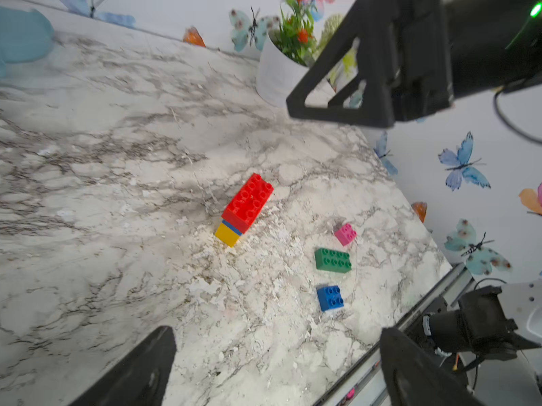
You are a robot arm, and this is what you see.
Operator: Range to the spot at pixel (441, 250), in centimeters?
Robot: 68.4 centimetres.
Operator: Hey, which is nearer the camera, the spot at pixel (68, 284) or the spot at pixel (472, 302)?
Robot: The spot at pixel (68, 284).
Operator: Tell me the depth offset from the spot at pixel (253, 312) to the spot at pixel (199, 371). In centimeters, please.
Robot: -5.9 centimetres.
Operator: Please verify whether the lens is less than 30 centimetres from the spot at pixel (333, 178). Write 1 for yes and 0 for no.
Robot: 0
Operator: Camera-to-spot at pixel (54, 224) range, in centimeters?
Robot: 26.2 centimetres.
